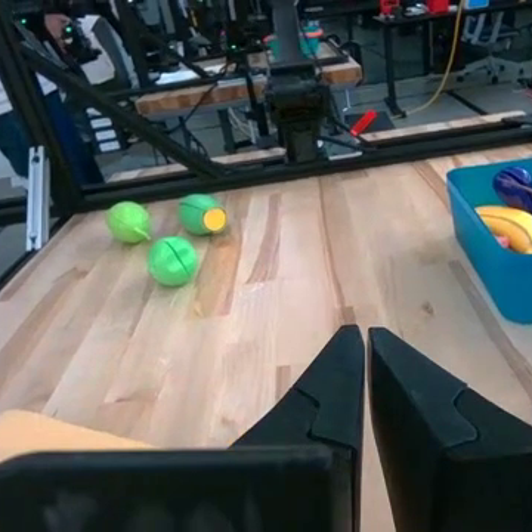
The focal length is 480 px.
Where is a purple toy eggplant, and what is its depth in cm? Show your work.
Position in the image: (517, 198)
Edges: (515, 167), (515, 207)
Span in the image = 207 − 167 = 40 px
Physical span ≈ 4.1 cm
Depth = focal length × physical span / span in the image = 480 × 4.1 / 40 = 49.2 cm
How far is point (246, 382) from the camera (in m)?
0.36
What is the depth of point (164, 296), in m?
0.48
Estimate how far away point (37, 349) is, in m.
0.43
